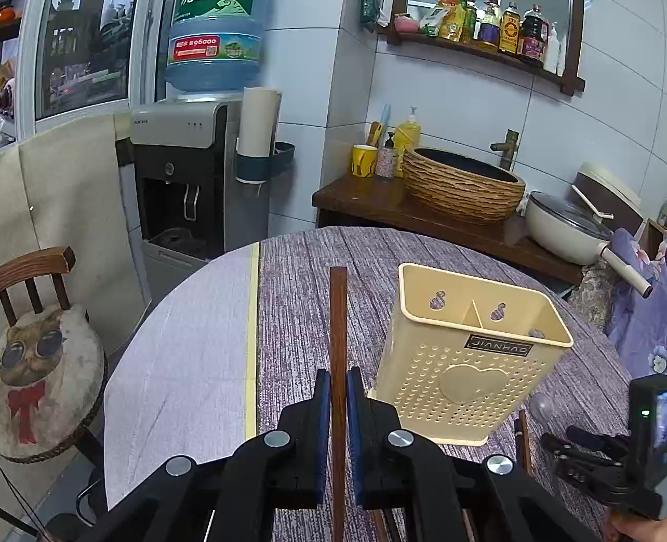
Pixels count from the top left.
[INFO] nearer to lens (the spot at pixel (397,485) / the spot at pixel (180,421)): The spot at pixel (397,485).
[INFO] the spot at pixel (281,400) z distance from camera: 11.8 inches.
[INFO] Euclidean the spot at pixel (397,485)–the spot at pixel (475,285): 8.7 inches.
[INFO] the spot at pixel (364,96) farther than the spot at pixel (563,265) by: 13.4 inches.
[INFO] the spot at pixel (475,285) z-depth: 9.9 inches.
[INFO] depth to the spot at pixel (85,284): 27.3 inches.
[INFO] the spot at pixel (364,96) ↔ the spot at pixel (281,400) distance: 42.5 inches.
